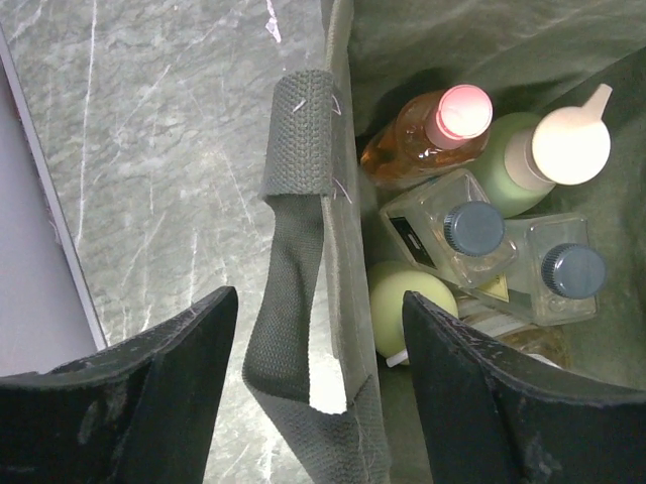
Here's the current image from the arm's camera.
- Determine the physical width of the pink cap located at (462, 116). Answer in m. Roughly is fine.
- Approximately 0.03 m
